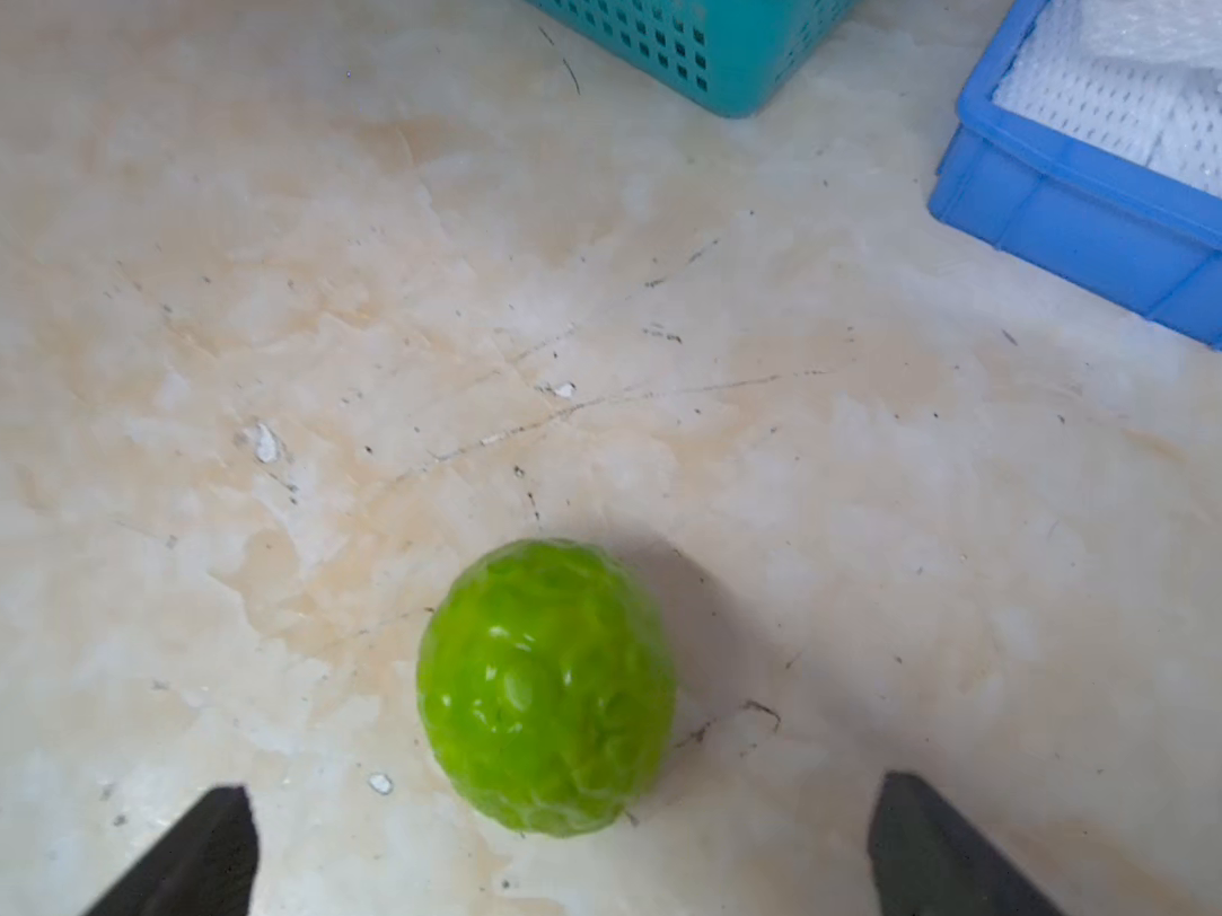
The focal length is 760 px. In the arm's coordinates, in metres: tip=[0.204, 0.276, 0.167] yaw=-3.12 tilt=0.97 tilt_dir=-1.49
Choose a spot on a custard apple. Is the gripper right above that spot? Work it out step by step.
Custard apple: at (548, 684)
Going straight down, the gripper lands at: (593, 847)
Gap right in the image ≈ -0.009 m
Gap up in the image ≈ 0.034 m
Image right, in the arm's axes = (cos(yaw), sin(yaw)) = (cos(-3.12), sin(-3.12)) = (-1.000, -0.022)
Image up, in the arm's axes = (-sin(yaw), cos(yaw)) = (0.022, -1.000)
Move = gap right × image right + gap up × image up = -0.009 × (-1.000, -0.022) + 0.034 × (0.022, -1.000) = (0.010, -0.034) m
Goal = tip + move = (0.204, 0.276) + (0.010, -0.034) = (0.214, 0.242) m
Length of the move = √(0.010² + (-0.034)²) = 0.035 m
Lined up (within 0.02 m)? 0.035 ≥ 0.02, so no
